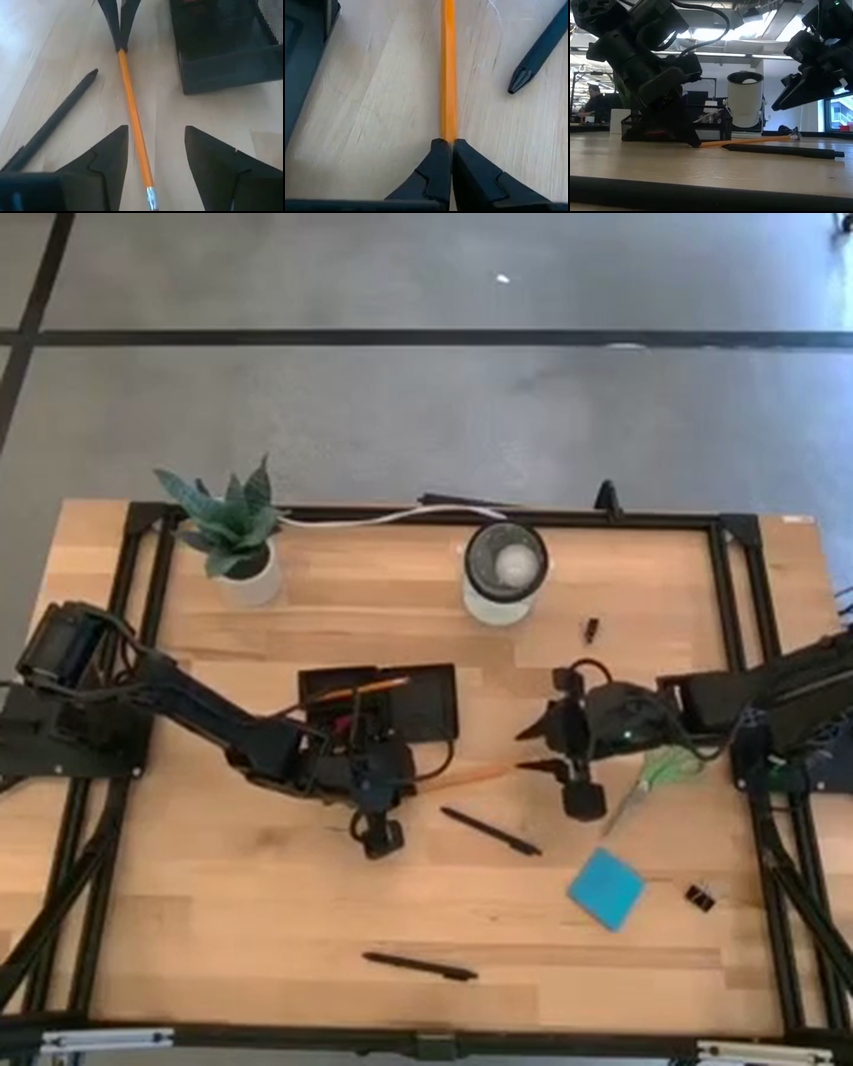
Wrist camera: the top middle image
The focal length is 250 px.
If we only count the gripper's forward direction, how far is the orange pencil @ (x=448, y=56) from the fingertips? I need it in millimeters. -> 24mm forward.
